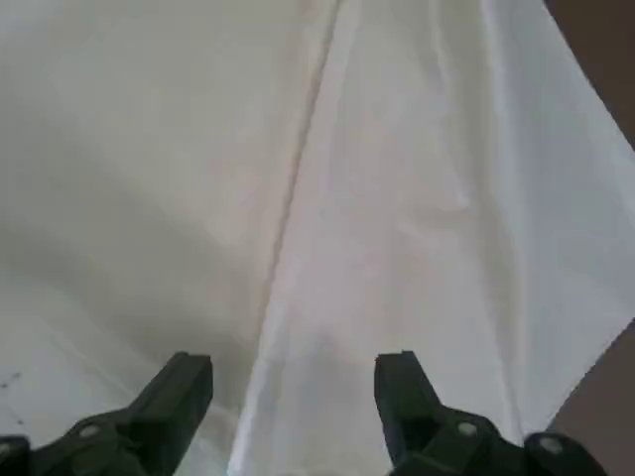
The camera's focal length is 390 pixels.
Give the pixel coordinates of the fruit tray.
I can't answer that: there isn't a fruit tray in the photo.
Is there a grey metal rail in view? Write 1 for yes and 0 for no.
0
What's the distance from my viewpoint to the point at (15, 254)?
About 7.5 inches
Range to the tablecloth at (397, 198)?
About 9.6 inches
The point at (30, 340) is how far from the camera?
About 7.7 inches
